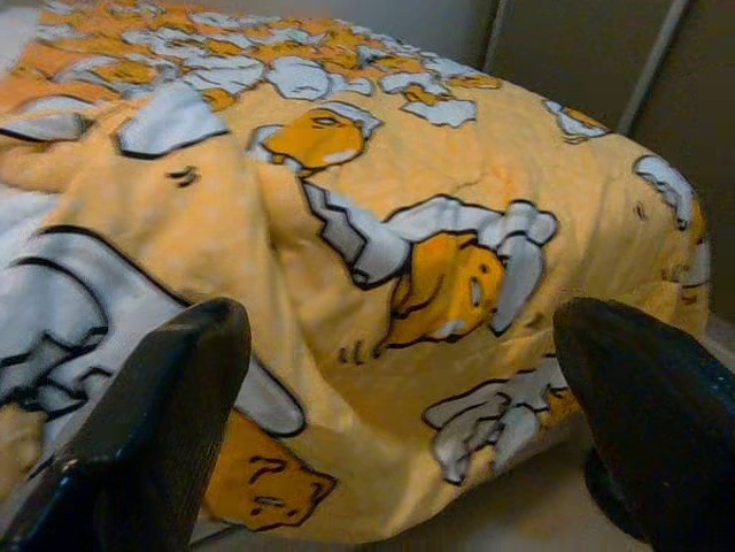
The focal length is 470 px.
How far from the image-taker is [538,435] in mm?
627

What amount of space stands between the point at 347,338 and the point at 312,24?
977 mm

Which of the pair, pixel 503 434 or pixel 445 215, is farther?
pixel 503 434

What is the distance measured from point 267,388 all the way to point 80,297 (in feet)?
0.47

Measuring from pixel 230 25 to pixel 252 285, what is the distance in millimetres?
923

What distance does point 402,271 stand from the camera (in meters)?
0.40

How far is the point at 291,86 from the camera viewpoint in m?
0.70

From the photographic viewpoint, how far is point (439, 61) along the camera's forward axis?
90.4cm

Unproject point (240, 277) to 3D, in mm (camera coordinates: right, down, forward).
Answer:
(-91, 4, 340)

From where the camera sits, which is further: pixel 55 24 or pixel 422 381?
pixel 55 24

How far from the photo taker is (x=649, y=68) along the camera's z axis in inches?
45.30

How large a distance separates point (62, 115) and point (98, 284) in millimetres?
199

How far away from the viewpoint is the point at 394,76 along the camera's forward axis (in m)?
0.78

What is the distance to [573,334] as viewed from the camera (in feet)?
0.31

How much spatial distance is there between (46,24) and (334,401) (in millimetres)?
978

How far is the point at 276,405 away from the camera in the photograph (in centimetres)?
35.4

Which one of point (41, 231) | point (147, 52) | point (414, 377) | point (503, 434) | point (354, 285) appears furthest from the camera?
point (147, 52)

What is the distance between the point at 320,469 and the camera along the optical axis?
37.9 cm

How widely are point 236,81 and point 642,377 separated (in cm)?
74.5

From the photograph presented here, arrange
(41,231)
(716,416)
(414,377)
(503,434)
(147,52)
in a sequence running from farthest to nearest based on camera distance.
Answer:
(147,52) > (503,434) > (414,377) > (41,231) > (716,416)

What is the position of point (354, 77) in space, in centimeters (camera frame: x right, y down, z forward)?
(-1.9, -32.0, 76.7)

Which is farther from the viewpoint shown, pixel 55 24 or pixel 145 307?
pixel 55 24

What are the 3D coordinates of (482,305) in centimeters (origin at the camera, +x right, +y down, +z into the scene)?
(11.4, 3.2, 45.4)
